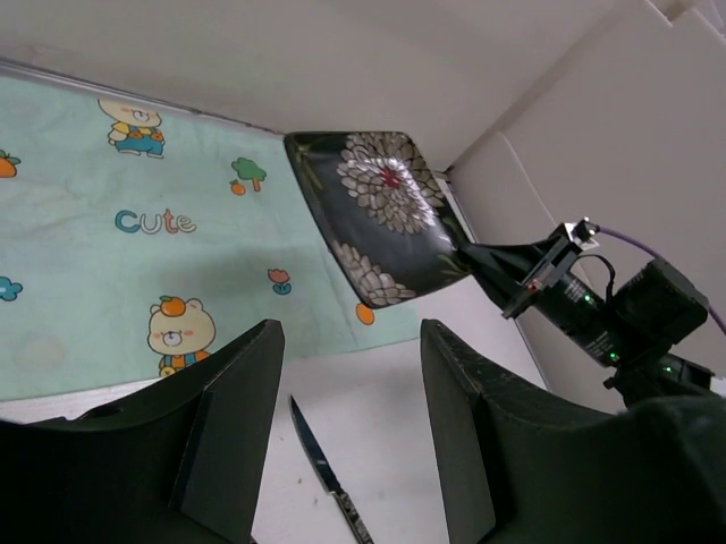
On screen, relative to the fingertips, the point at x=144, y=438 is lower.
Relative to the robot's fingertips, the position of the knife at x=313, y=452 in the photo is lower.
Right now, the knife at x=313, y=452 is 0.381 metres from the gripper tips.
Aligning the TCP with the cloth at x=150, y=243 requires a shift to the left.
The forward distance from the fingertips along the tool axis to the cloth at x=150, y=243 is 0.254 metres.
